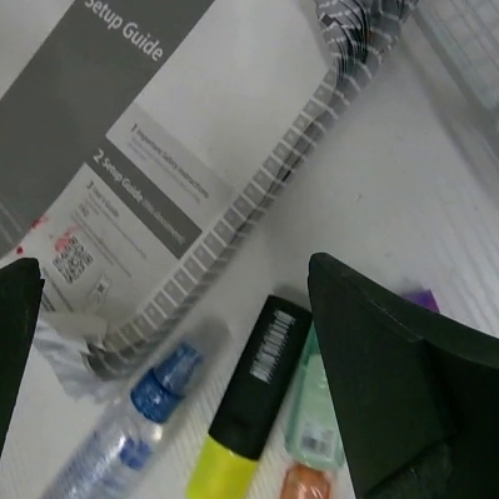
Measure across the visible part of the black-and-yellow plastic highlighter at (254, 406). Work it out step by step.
True size ≈ 2.6 cm
Opposite edges: (224, 394), (277, 415)
Size in the image = √((277 − 224)² + (415 − 394)²) = 57 px
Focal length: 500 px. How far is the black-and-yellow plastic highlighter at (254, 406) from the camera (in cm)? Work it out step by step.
Distance from the camera = focal length × true size / size in the image = 500 × 2.6 / 57 = 22.8 cm
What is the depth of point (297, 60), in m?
0.236
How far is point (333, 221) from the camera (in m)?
0.240
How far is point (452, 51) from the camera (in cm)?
23.2
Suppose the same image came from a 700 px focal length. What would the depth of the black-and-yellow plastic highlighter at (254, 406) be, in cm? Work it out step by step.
Distance from the camera = focal length × true size / size in the image = 700 × 2.6 / 57 = 31.9 cm
